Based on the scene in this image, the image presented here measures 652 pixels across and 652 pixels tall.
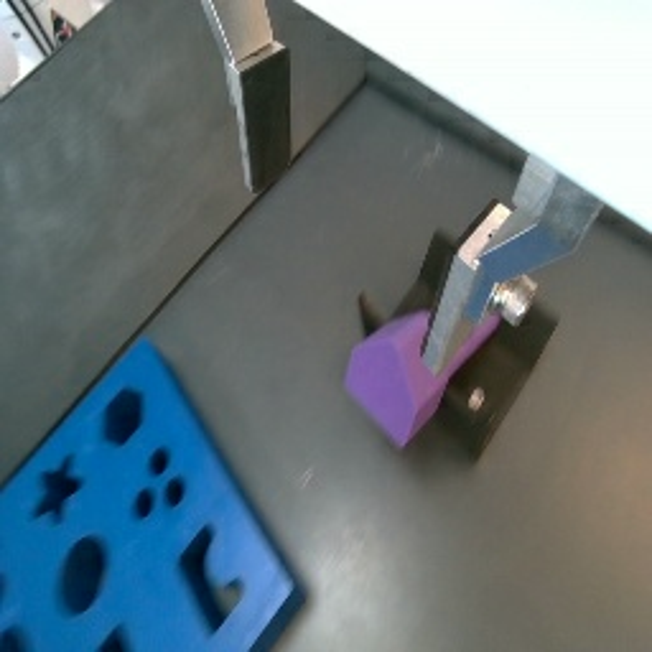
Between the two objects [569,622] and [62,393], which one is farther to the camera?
[62,393]

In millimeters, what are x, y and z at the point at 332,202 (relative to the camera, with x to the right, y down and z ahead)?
(16, -110, 462)

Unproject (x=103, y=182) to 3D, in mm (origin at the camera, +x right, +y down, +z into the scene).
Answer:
(-229, -117, 420)

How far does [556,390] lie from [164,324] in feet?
1.29

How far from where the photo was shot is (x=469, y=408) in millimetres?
280

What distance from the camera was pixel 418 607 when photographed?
29.6cm

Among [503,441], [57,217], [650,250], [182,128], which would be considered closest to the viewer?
[503,441]

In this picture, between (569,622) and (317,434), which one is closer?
(569,622)

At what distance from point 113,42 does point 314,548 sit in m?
0.43

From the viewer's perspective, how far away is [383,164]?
1.535 feet

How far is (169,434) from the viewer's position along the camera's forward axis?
0.34 m

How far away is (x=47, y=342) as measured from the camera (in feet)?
1.35

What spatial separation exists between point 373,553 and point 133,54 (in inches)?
17.32

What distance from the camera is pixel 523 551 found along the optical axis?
11.62 inches

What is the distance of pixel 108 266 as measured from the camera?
428 mm

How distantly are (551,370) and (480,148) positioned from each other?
0.687 ft

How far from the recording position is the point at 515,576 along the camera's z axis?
0.29m

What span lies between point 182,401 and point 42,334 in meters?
0.18

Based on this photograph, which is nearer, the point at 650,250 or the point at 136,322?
the point at 650,250

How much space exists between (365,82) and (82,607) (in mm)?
528

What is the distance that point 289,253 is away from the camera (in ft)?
1.47

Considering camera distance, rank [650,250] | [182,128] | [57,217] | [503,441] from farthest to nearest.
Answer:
[182,128]
[57,217]
[650,250]
[503,441]

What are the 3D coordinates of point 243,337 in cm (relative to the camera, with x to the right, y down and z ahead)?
(-7.9, 0.7, 41.9)
